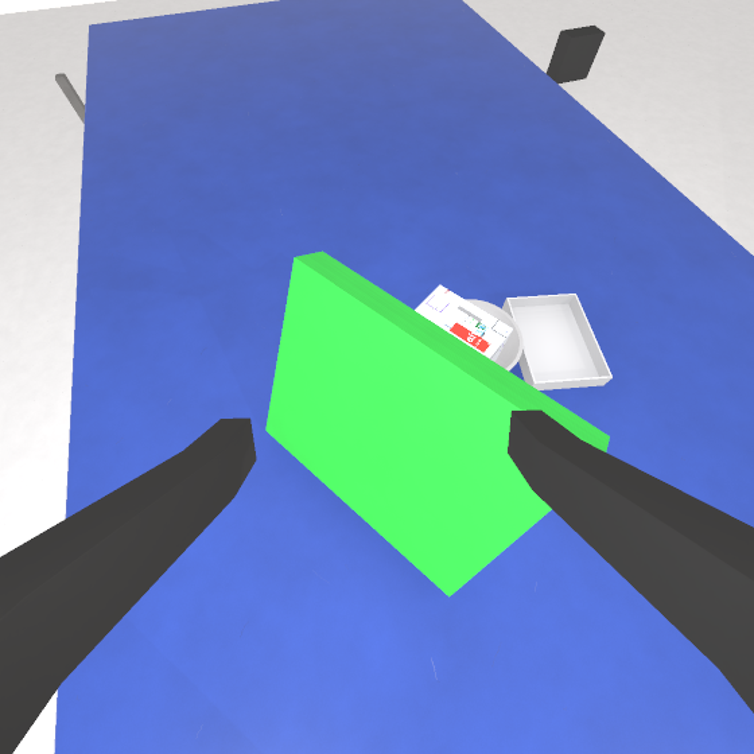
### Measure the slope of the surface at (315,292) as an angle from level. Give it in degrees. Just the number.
63

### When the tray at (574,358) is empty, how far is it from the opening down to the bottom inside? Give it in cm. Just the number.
1.3

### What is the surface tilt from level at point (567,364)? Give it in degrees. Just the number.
0

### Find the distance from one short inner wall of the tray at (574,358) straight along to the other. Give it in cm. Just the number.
8.9

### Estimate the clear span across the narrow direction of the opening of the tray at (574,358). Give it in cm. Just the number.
6.5

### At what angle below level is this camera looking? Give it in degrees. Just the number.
62

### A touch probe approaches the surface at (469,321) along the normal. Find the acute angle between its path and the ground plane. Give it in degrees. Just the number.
90

